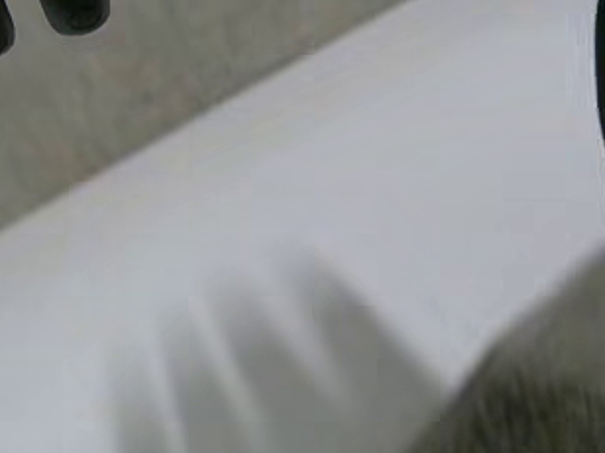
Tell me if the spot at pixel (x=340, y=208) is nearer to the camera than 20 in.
yes
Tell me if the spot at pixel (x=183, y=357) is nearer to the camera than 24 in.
yes
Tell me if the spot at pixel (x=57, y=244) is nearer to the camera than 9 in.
no
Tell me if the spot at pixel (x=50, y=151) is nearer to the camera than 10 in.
no
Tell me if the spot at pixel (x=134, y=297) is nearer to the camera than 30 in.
yes
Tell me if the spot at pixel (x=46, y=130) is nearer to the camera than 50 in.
yes
